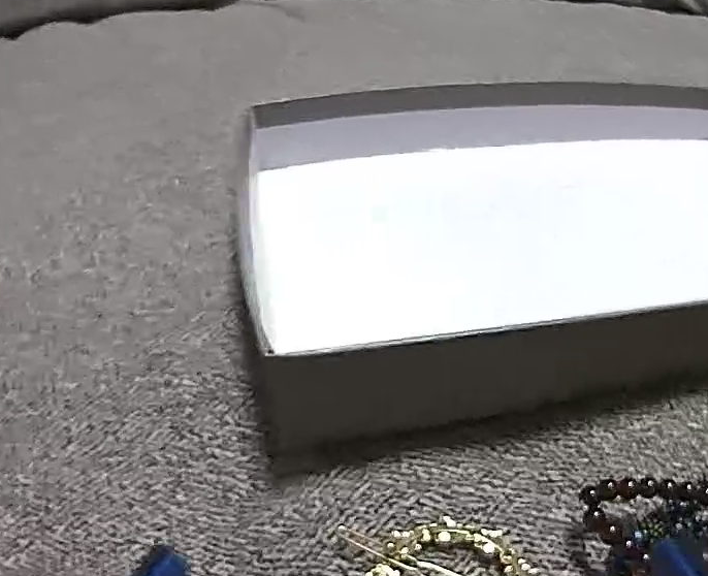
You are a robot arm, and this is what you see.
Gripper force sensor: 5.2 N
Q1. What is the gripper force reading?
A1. The gripper force reading is 5.2 N.

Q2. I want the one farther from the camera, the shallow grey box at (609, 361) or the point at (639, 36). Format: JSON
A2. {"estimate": "point at (639, 36)"}

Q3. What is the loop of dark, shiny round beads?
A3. It looks like a beaded bracelet or necklace.

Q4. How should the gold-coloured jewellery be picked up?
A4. Grip it gently and lift it slowly so it doesn't bend or snag on the fabric.

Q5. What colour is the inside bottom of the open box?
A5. The inside bottom of the box is white.

